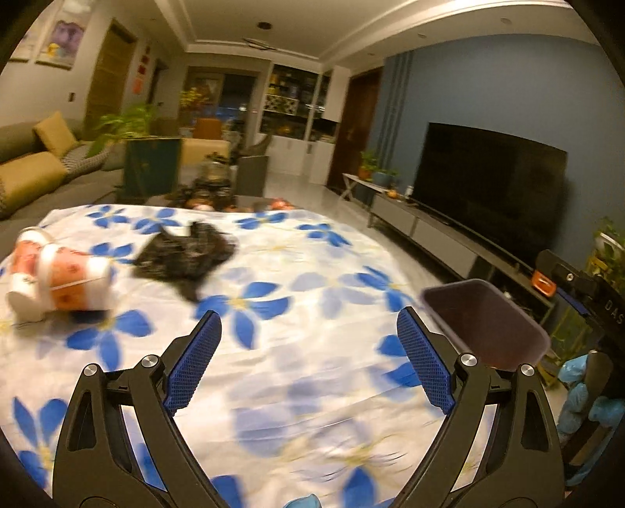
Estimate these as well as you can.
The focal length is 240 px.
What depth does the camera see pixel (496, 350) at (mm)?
357 mm
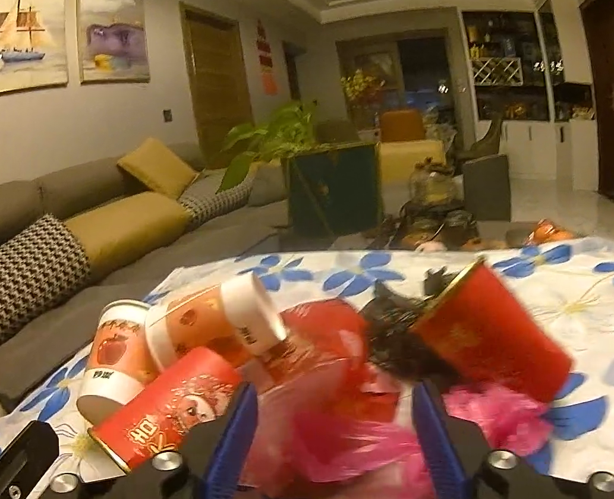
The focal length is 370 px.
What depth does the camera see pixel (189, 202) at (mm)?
1861 mm
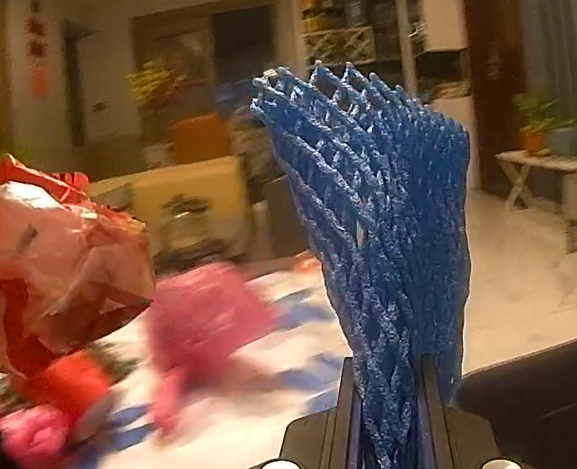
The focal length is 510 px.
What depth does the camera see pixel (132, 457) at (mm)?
294 mm
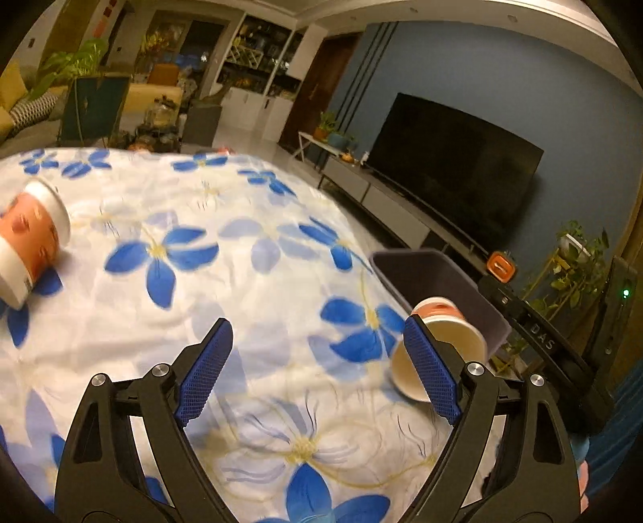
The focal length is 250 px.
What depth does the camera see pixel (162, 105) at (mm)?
644 mm
